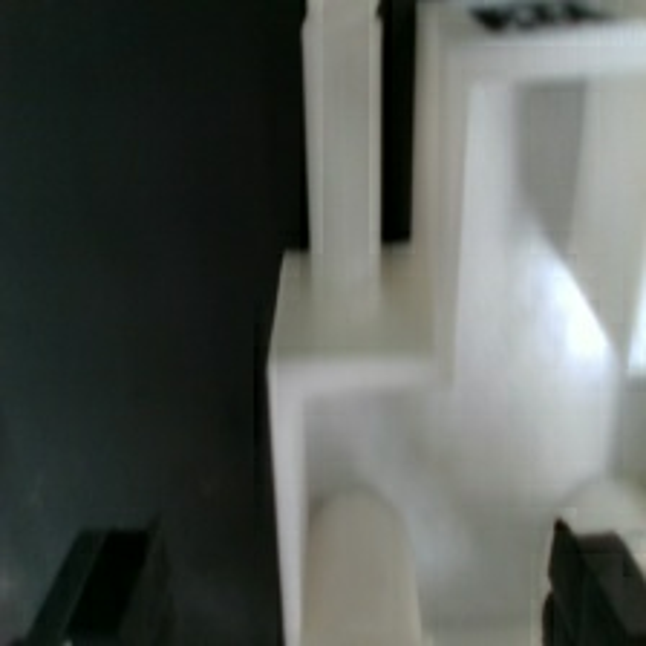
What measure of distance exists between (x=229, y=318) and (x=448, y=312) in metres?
0.056

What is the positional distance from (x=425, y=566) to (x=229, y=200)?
83 millimetres

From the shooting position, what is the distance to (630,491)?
0.399 ft

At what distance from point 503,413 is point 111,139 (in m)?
0.105

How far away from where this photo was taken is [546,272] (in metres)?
0.112

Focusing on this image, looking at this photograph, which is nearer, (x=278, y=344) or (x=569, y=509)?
(x=278, y=344)

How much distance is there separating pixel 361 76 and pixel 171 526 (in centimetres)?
9.4

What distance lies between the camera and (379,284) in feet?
0.331

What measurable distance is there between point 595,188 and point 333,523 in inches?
3.07

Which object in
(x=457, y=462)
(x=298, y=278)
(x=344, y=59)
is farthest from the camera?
(x=457, y=462)

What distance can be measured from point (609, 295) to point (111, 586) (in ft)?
0.327

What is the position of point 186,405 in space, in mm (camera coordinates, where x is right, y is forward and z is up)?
(-38, 124, -13)

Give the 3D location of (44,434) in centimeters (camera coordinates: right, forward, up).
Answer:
(-7.8, 12.6, -1.8)

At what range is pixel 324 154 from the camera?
0.291 feet

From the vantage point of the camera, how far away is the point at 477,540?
13.3cm

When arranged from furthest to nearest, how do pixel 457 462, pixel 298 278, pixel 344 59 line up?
1. pixel 457 462
2. pixel 298 278
3. pixel 344 59

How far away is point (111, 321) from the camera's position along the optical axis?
0.117 metres

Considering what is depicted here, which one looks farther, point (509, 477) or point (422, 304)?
point (509, 477)

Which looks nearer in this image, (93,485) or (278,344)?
(278,344)

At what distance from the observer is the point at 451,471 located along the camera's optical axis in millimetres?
127

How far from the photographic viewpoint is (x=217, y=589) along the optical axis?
0.141m

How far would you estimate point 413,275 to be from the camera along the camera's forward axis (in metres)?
0.103

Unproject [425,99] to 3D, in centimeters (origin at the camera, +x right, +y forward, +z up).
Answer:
(2.1, 10.0, 2.7)
